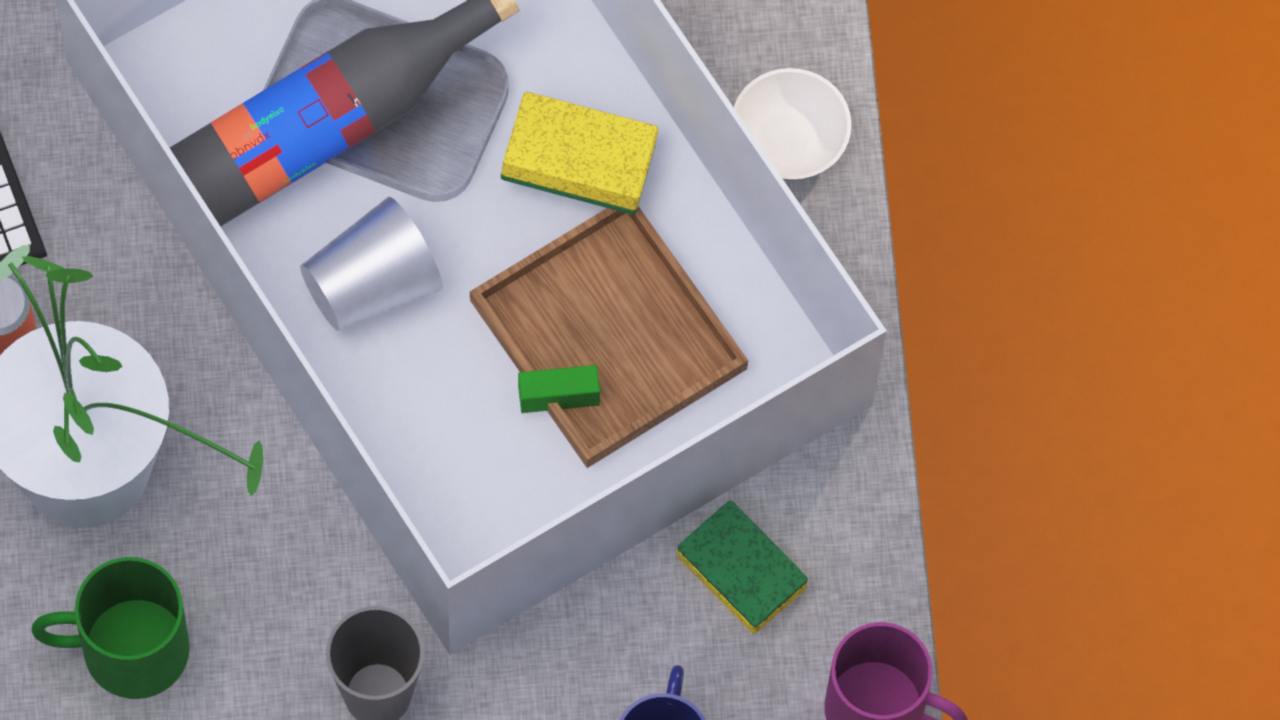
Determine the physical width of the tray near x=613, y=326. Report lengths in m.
0.13 m
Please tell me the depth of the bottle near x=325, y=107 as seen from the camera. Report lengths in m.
4.51 m
